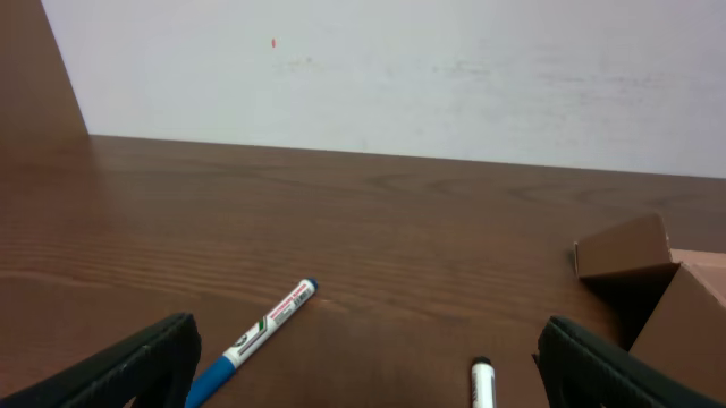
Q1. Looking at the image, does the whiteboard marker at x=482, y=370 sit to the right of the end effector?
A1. Yes

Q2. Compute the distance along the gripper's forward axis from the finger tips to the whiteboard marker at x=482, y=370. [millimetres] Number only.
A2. 111

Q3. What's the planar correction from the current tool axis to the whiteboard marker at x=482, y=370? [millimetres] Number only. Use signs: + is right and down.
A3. (83, 147)

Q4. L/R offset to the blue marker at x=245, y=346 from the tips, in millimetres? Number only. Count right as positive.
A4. -90

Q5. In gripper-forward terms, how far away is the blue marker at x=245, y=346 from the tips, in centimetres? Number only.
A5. 12.8

